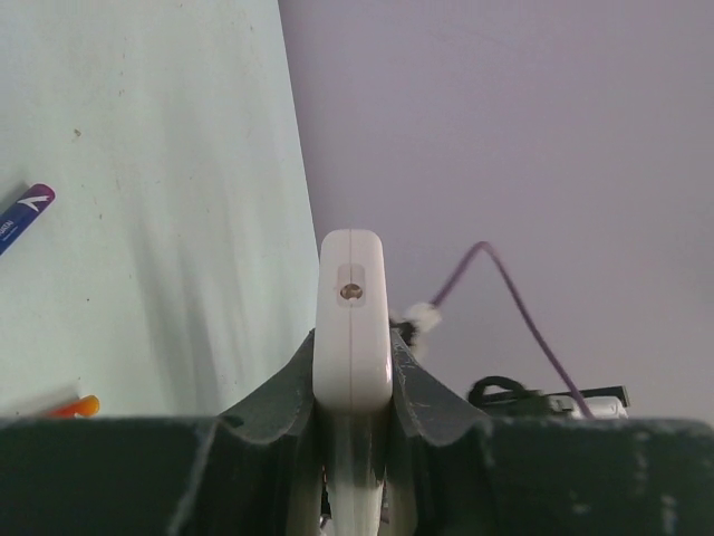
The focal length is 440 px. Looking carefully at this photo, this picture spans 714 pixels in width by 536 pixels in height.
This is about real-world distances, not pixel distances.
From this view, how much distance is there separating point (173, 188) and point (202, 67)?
151mm

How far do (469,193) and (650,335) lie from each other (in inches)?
15.69

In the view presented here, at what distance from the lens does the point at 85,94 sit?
0.246m

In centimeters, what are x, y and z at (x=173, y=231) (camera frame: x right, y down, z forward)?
(-13.7, -2.9, 31.8)

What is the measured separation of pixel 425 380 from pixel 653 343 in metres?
0.812

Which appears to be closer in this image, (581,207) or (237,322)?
(237,322)

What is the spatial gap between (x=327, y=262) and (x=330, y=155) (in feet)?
2.415

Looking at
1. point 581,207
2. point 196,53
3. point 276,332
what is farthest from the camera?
point 581,207

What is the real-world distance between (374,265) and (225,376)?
11.48 inches

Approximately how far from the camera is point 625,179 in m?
0.730

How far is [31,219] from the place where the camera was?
19.4cm

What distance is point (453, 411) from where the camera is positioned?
0.289ft

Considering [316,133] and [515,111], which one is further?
[316,133]

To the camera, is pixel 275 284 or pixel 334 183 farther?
pixel 334 183

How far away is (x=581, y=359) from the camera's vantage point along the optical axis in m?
0.774

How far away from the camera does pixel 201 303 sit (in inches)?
13.53

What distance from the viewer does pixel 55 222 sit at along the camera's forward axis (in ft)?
0.701

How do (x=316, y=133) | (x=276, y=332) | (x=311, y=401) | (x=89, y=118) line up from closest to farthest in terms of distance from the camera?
1. (x=311, y=401)
2. (x=89, y=118)
3. (x=276, y=332)
4. (x=316, y=133)

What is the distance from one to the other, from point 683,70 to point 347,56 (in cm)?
56.1

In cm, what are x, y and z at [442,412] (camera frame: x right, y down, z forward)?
(1.6, 2.8, 8.8)

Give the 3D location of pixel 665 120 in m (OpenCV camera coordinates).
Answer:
(0.503, -0.249, 0.712)

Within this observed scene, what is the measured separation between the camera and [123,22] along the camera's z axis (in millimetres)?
293

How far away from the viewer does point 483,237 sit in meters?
0.784
